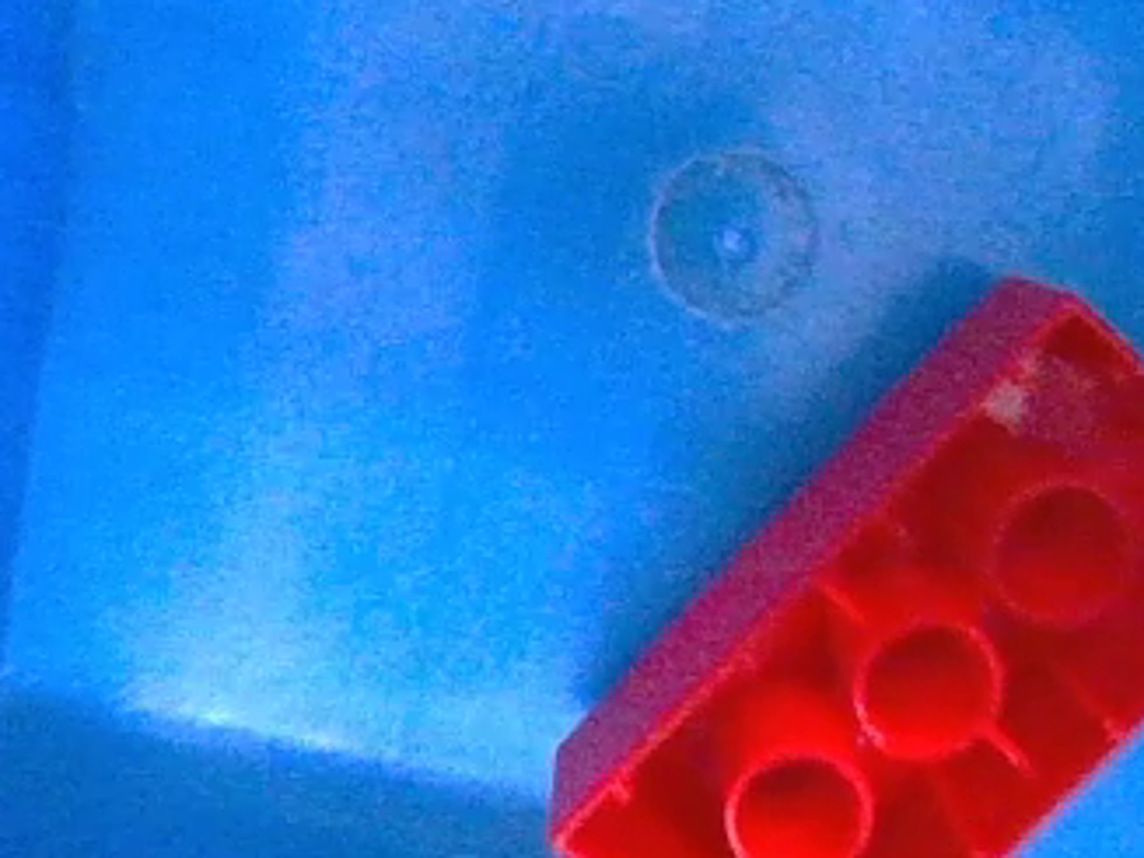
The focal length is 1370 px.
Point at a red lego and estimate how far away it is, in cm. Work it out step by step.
Location: (960, 621)
Edges: (771, 525), (1053, 808)
Apparent span = √((1053 − 771)² + (808 − 525)²) = 400 px
True span ≈ 3.5 cm
Depth = focal length × true span ÷ apparent span = 1370 × 3.5 ÷ 400 = 12.0 cm
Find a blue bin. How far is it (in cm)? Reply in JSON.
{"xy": [246, 148], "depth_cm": 12.7}
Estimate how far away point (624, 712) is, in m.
0.130
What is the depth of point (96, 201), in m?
0.128
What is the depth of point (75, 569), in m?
0.135
